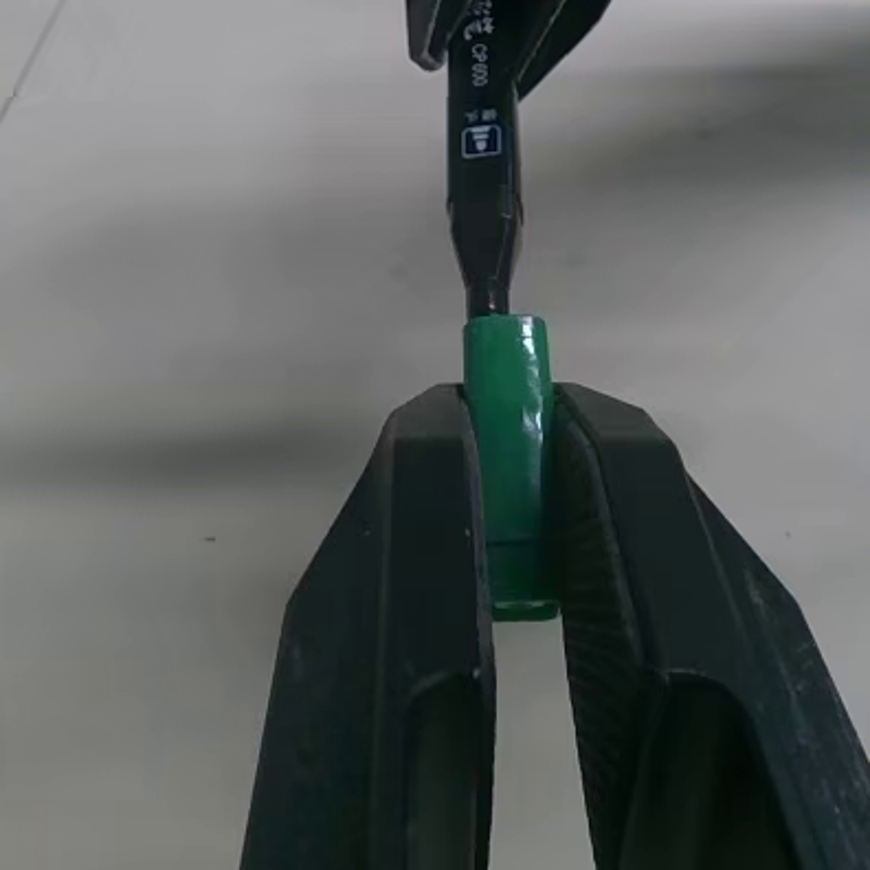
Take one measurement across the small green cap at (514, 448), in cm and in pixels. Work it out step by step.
Real size ≈ 3.4 cm
Opposite edges: (503, 314), (528, 618)
Apparent size = sqrt((528 - 503)^2 + (618 - 314)^2) = 305 px
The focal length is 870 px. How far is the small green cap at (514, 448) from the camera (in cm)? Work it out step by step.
Depth = focal length * real size / apparent size = 870 * 3.4 / 305 = 9.7 cm
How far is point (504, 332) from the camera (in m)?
0.100
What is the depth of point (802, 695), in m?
0.060
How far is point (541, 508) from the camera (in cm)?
9.1
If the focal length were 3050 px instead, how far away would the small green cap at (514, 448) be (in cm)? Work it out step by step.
Depth = focal length * real size / apparent size = 3050 * 3.4 / 305 = 34.0 cm
